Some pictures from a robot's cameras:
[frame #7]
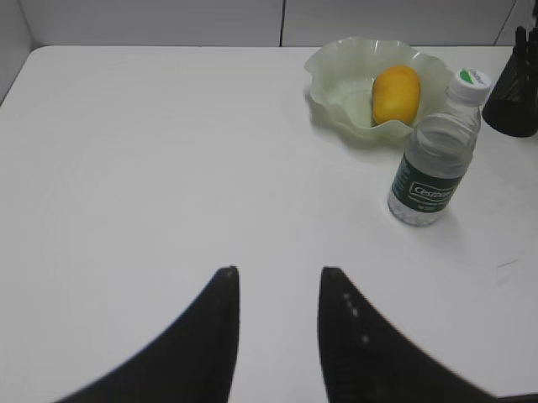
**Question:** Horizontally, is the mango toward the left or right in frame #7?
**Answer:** right

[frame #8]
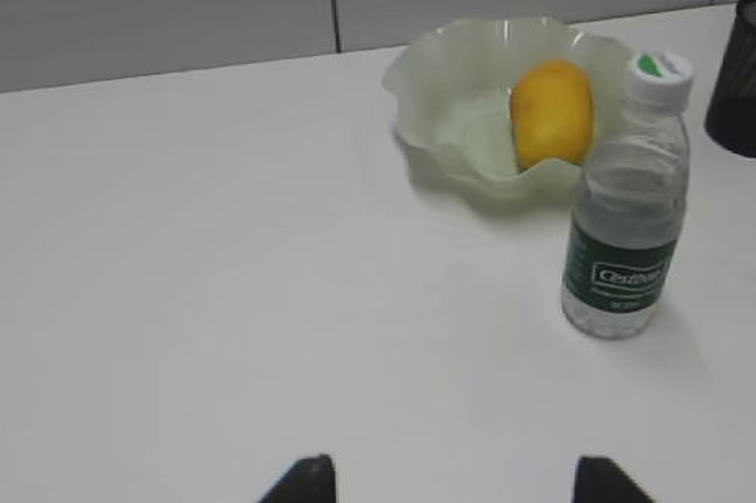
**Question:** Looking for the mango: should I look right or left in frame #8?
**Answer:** right

